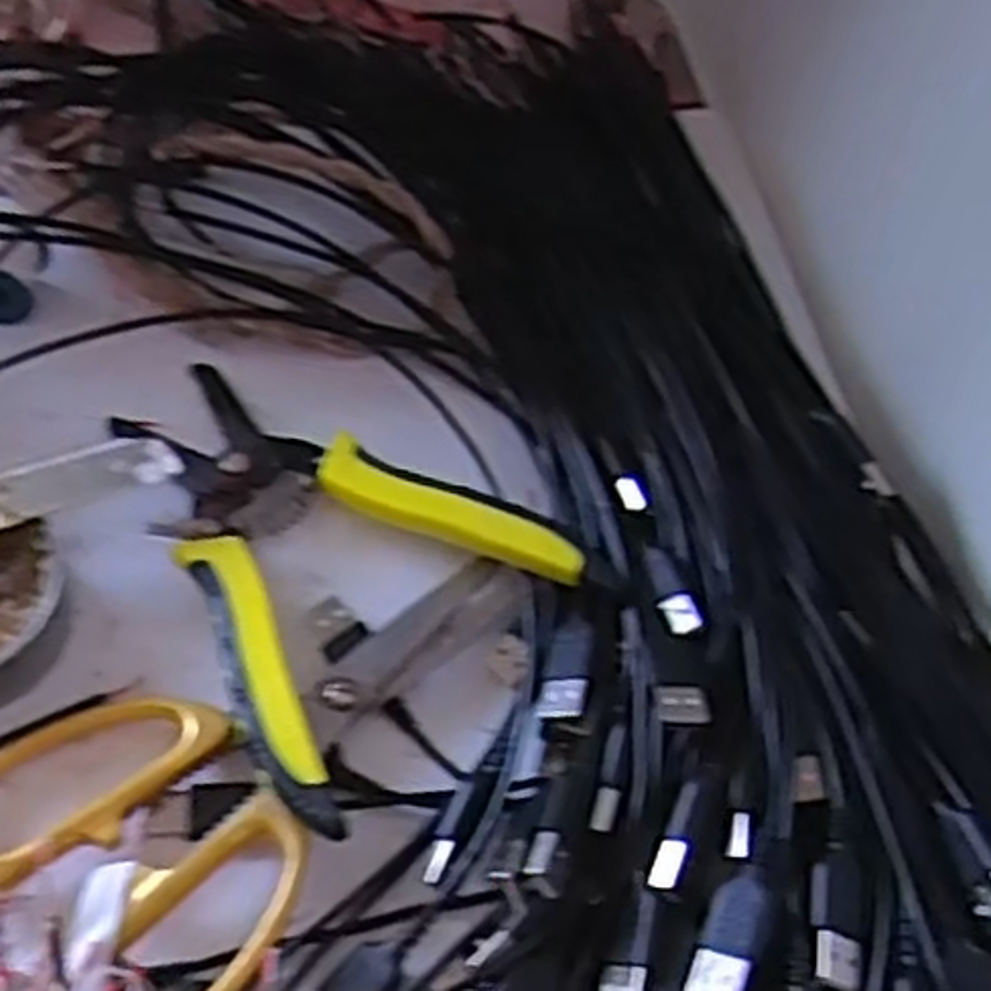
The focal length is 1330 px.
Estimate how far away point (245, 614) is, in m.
0.390
